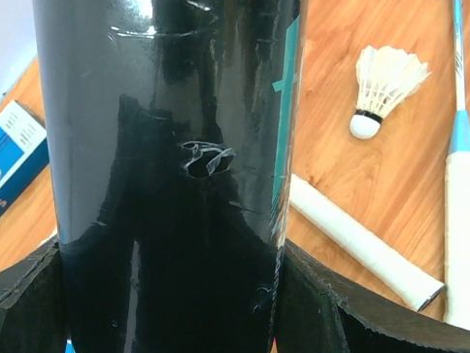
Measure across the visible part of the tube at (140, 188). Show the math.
Physical size ≈ 5.9 cm
Opposite edges: (53, 188), (288, 188)
Size in the image = 288 − 53 = 235 px
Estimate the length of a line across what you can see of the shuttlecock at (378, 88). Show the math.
Physical size ≈ 5.1 cm
Opposite edges: (357, 68), (396, 105)
Size in the image = √((396 − 357)² + (105 − 68)²) = 54 px
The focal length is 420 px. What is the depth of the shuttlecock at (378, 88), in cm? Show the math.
Depth = focal length × physical size / size in the image = 420 × 5.1 / 54 = 39.7 cm
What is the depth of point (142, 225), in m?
0.094
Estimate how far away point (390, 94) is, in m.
0.388
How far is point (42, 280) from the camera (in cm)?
10.7
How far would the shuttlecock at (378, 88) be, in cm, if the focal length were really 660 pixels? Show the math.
Depth = focal length × physical size / size in the image = 660 × 5.1 / 54 = 62.3 cm
